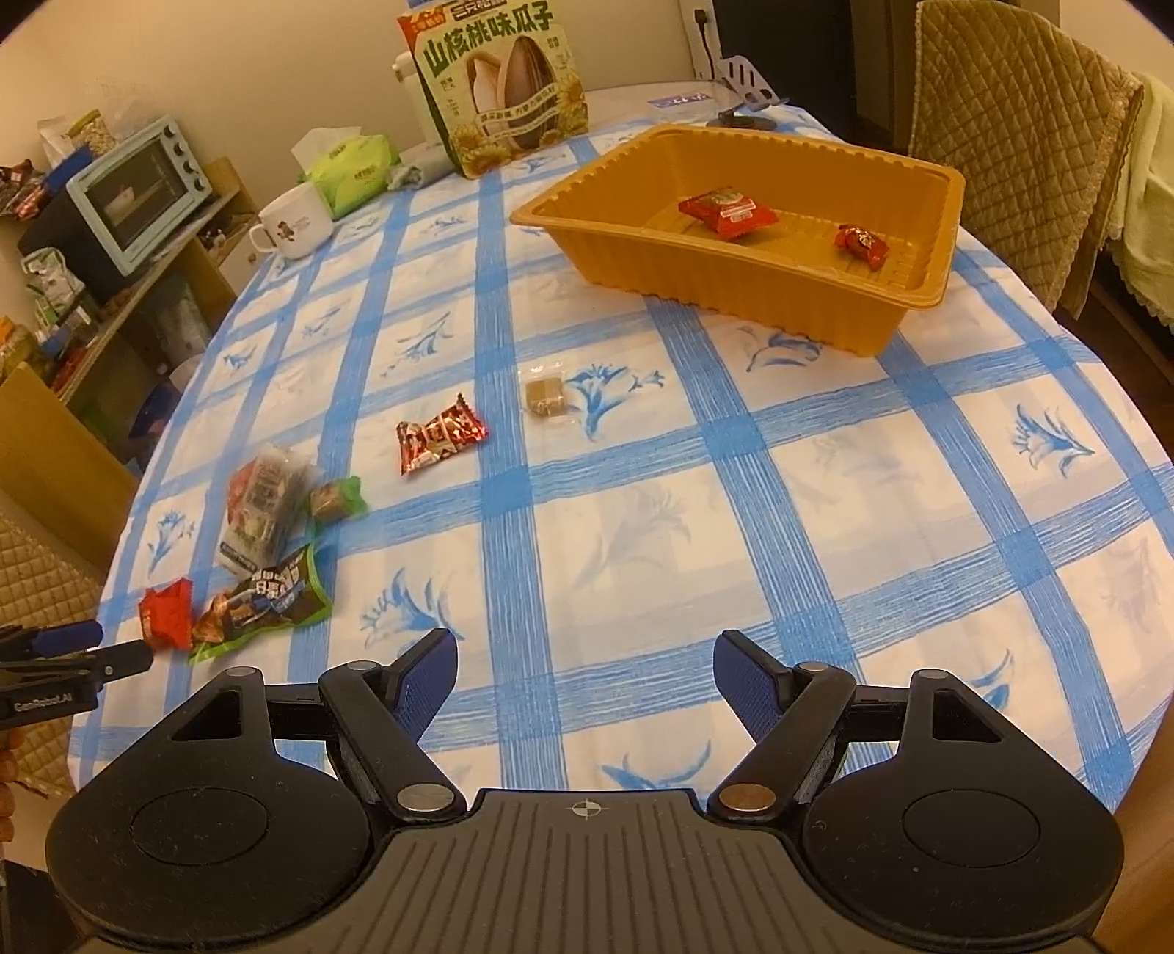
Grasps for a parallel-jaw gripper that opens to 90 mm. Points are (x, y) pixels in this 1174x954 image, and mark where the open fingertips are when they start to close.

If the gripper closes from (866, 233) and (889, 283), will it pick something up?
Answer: No

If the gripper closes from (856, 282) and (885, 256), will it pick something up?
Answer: No

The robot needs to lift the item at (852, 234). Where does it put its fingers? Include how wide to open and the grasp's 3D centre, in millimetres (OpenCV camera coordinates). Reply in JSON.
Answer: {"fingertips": [[847, 266], [886, 239]], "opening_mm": 59, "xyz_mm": [204, -184, 328]}

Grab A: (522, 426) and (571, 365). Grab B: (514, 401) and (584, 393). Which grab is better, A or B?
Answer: B

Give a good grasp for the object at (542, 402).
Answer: [[516, 396], [585, 387]]

